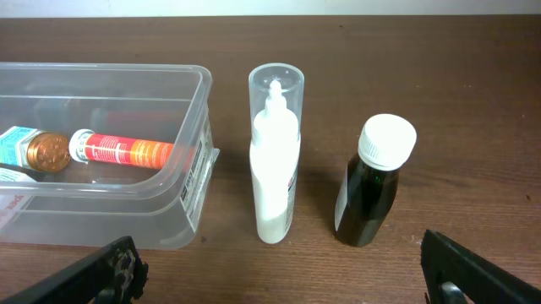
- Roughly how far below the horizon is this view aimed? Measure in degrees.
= 47
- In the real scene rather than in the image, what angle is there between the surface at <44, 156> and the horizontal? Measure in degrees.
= 75
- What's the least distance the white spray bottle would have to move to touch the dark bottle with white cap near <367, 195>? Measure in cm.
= 3.3
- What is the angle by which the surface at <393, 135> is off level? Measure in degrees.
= 8
